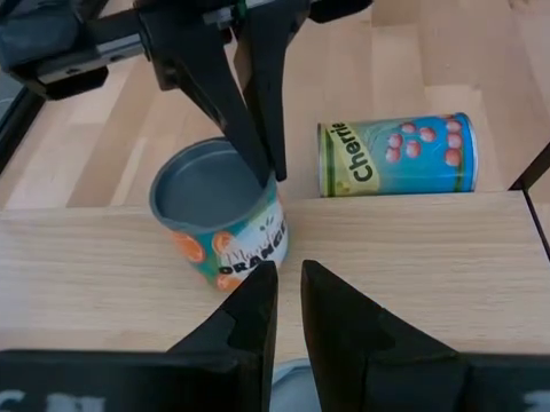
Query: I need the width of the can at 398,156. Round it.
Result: Width-wise, the can at 398,156 comes in at 0.05 metres.
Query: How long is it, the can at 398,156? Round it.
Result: Taking its longest dimension, the can at 398,156 measures about 0.10 metres.
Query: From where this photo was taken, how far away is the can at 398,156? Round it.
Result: The camera is separated from the can at 398,156 by 0.24 metres.
